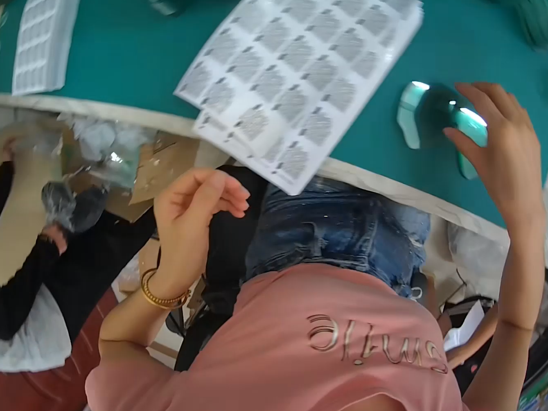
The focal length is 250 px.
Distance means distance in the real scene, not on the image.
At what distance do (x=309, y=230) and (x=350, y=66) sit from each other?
225 millimetres

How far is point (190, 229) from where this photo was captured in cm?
19.5

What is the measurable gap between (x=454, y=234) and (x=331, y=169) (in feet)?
3.27

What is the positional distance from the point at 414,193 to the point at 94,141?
0.88 metres

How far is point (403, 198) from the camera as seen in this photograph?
0.913 feet

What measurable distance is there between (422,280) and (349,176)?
35.5 cm

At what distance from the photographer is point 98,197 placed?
60.4cm

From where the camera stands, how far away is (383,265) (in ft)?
1.11

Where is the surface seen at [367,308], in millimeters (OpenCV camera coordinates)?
(82, 89, 196)

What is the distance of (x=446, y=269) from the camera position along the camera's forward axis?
134.5cm

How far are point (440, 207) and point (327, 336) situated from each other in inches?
8.71

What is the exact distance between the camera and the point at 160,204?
0.683 feet

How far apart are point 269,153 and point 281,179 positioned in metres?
0.03

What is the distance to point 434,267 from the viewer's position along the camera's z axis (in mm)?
1367

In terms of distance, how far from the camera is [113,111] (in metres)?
0.27

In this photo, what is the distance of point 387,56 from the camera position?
20.5cm

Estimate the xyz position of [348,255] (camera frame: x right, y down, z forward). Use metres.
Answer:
(0.102, 0.067, 0.329)

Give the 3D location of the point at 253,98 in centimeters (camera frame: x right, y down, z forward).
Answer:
(-1.9, -10.6, 23.4)
